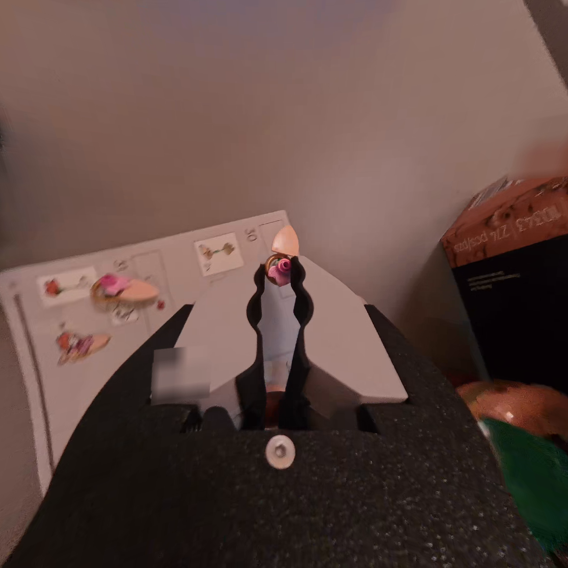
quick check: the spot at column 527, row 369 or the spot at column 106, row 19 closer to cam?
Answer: The spot at column 527, row 369 is closest.
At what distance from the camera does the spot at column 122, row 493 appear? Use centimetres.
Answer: It's roughly 4.4 cm from the lens.
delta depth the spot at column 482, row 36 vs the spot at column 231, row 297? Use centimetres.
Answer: Something like 13.6 cm.
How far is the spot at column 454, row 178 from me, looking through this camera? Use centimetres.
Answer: Close to 20.2 cm.
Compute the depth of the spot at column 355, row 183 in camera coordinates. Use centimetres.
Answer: Close to 19.1 cm.
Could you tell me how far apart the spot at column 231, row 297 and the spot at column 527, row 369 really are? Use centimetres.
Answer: Roughly 18.1 cm.
